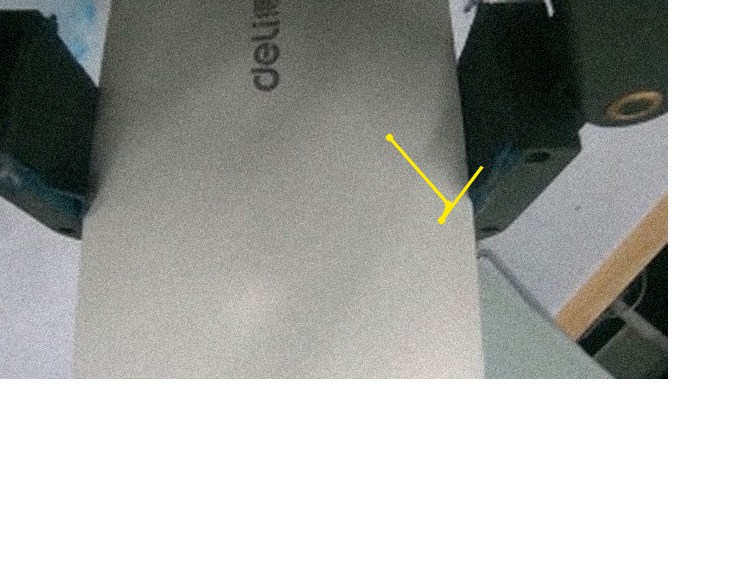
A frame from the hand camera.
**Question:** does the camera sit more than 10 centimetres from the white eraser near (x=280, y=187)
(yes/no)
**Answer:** no

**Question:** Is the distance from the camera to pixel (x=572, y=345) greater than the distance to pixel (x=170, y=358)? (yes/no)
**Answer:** yes

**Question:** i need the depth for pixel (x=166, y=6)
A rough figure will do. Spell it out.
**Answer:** nine centimetres

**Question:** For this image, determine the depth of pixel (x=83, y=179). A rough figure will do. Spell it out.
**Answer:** nine centimetres

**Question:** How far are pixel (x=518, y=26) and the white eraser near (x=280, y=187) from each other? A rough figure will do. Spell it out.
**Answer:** four centimetres

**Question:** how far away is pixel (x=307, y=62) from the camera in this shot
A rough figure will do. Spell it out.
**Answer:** nine centimetres

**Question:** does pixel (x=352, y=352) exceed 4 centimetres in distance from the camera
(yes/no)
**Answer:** yes

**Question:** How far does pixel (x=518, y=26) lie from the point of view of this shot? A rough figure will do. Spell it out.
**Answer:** eight centimetres

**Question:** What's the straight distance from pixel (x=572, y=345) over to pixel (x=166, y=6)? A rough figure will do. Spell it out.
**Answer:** sixteen centimetres

